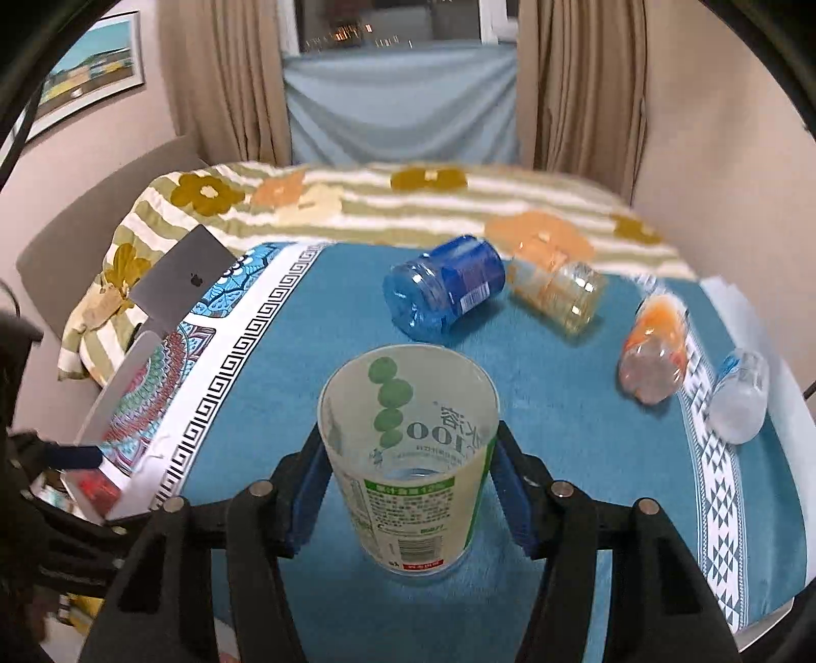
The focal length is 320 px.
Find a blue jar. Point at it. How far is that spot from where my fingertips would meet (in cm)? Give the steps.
Where the fingertips would meet: at (412, 434), depth ≈ 12.9 cm
Blue jar: at (429, 291), depth ≈ 22.0 cm
Forward = object depth - fingertip depth = 22.0 - 12.9 = 9.1 cm
Right of the fingertips ≈ 1.3 cm
Down from the fingertips ≈ -7.7 cm
Total distance = sqrt(forward^2 + right^2 + down^2) = sqrt(9.1^2 + 1.3^2 + (-7.7)^2) = 12.0 cm
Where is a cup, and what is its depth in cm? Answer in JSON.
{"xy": [406, 417], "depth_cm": 13.7}
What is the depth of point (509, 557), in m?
0.146
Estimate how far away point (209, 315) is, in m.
0.308
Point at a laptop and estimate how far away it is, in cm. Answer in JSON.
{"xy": [191, 268], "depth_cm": 57.1}
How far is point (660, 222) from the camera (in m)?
0.847
